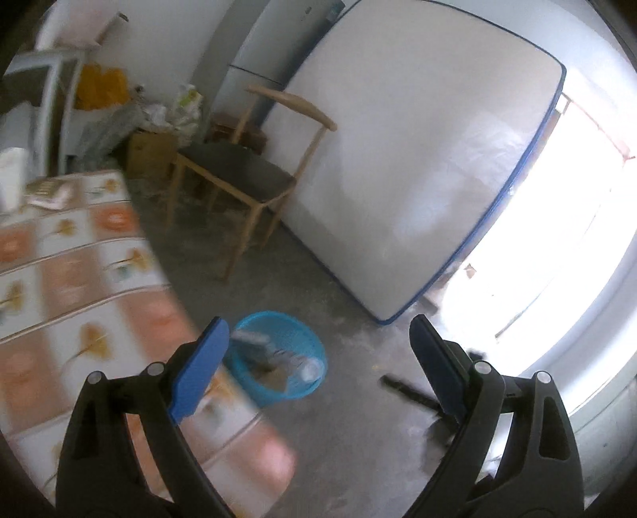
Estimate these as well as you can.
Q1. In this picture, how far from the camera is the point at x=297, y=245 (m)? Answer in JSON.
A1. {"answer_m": 1.40}

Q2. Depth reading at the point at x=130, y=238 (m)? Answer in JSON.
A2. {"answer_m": 0.28}

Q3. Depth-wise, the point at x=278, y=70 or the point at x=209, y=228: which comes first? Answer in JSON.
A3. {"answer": "point at x=209, y=228"}

